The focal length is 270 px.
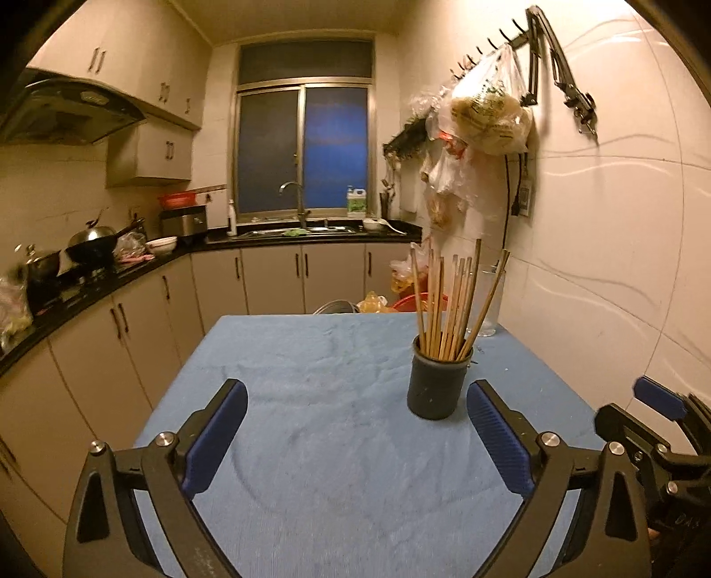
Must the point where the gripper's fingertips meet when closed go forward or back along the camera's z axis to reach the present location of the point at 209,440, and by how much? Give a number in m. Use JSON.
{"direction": "back", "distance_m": 0.056}

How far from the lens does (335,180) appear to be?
6.475 feet

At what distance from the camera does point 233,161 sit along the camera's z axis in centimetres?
180.7

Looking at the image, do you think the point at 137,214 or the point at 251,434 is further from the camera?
the point at 137,214

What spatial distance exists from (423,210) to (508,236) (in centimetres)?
82.6

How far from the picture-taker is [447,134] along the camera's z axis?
0.791 meters

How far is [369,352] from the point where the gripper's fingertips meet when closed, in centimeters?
38.3

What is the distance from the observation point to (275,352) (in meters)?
0.494

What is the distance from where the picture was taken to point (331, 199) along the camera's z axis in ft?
6.643

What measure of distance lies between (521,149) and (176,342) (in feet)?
5.679

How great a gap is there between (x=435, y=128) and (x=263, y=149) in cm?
152.9

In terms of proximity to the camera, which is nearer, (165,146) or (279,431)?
(279,431)

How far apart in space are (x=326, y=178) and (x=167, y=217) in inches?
47.64

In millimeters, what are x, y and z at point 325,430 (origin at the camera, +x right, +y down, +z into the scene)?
(-38, 160, 324)

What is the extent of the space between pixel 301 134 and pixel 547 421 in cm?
222.5

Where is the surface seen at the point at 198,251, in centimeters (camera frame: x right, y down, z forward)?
(-94.7, -32.6, 144.3)

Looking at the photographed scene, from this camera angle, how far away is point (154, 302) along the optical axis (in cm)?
107.7

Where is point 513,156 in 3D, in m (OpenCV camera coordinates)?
(0.472, -0.442, 0.623)

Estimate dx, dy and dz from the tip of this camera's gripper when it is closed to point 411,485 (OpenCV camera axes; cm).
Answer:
(6.1, 16.0, 11.5)

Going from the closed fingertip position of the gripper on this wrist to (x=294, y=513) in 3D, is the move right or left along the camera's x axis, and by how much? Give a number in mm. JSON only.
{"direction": "left", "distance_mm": 60}

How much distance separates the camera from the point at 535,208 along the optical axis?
0.588 meters

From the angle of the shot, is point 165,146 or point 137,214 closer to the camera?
point 165,146

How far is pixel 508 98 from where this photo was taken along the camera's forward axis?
0.457 m

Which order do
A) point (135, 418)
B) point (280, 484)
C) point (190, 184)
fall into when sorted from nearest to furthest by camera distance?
point (280, 484)
point (135, 418)
point (190, 184)

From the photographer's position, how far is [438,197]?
113.3 cm

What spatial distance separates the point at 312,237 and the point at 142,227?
117.4cm

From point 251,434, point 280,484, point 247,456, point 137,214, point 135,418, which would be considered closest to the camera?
point 280,484
